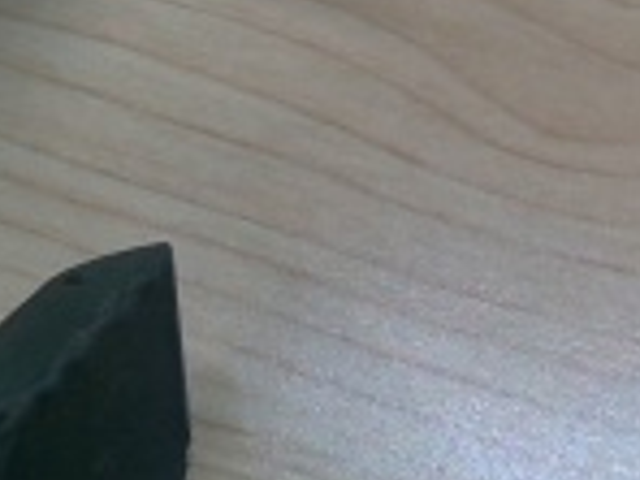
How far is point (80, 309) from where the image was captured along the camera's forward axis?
81 millimetres

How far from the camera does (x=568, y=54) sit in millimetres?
126

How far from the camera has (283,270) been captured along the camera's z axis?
117mm

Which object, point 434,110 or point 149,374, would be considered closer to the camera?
point 149,374

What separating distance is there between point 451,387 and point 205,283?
0.108ft

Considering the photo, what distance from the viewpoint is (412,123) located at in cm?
12.4

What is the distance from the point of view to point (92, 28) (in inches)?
5.48

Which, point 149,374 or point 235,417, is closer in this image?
point 149,374

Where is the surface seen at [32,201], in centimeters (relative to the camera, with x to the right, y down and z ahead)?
(-3.6, -0.5, 12.7)

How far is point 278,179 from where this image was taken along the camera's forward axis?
0.123 m

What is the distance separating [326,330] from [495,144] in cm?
3.3

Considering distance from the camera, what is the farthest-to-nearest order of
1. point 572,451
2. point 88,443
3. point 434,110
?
point 434,110 → point 572,451 → point 88,443

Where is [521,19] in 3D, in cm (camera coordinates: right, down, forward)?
(2.9, -3.1, 13.0)

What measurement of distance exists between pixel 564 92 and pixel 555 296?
0.030 metres

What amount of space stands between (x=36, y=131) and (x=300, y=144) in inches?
1.39

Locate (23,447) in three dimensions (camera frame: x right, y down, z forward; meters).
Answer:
(-0.020, 0.014, 0.067)

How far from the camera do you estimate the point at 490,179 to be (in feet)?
0.390

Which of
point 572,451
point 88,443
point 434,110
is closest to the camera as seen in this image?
point 88,443

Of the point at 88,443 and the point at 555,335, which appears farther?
the point at 555,335

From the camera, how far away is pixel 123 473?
3.20 inches

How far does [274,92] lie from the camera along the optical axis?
5.11 inches
